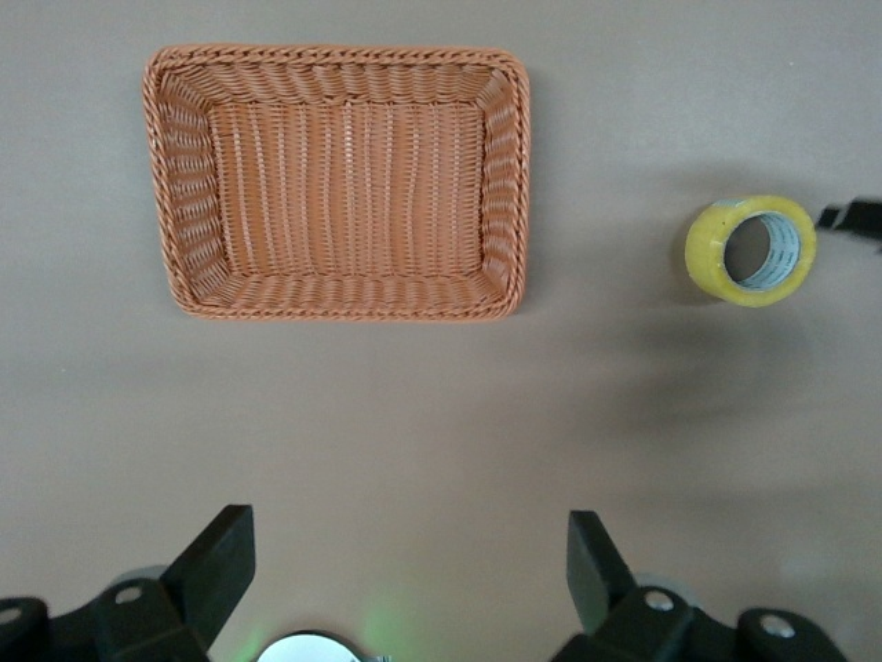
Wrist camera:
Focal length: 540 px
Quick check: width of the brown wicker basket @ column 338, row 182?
24.5 centimeters.
